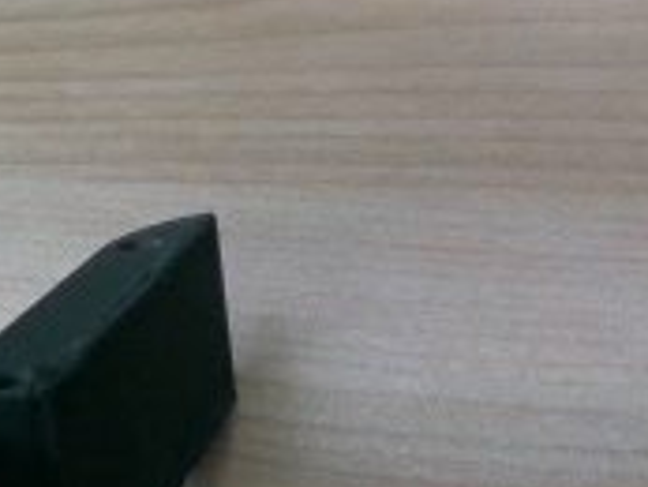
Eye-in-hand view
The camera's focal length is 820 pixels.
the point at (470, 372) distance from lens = 10 cm.
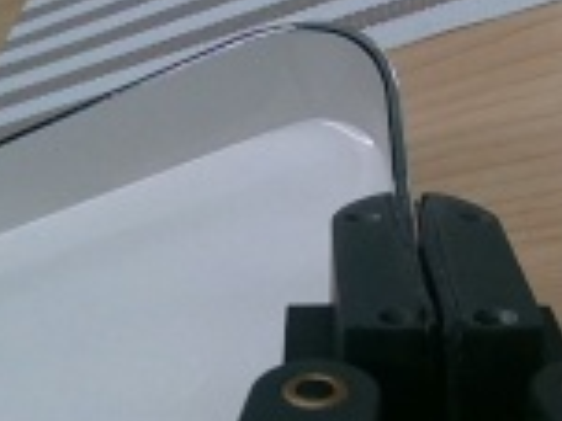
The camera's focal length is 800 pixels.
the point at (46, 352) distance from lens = 18 cm.
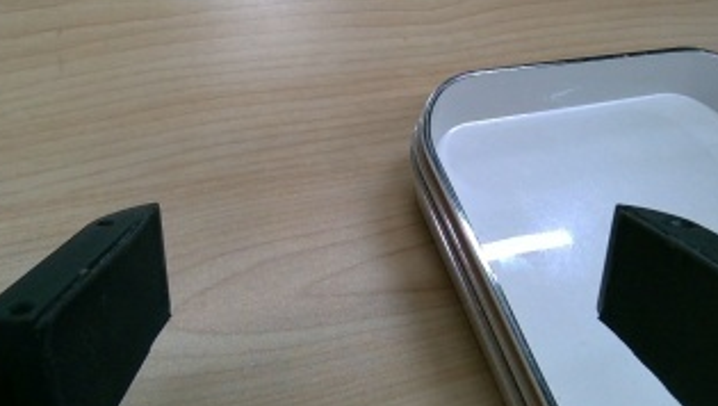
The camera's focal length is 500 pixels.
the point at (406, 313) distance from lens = 15 cm.
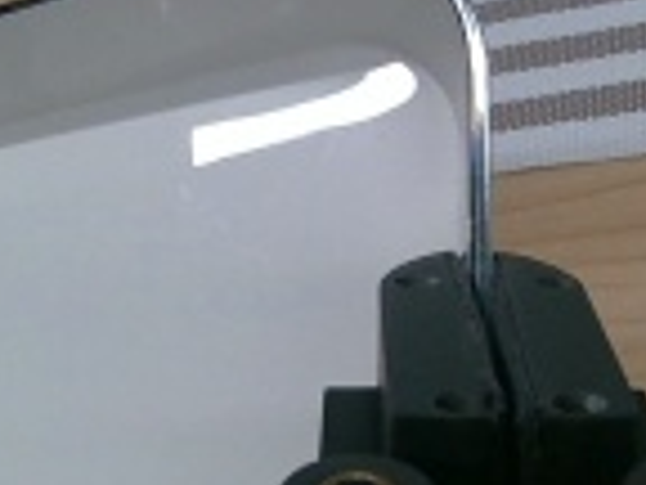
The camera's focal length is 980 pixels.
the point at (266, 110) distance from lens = 18 cm.
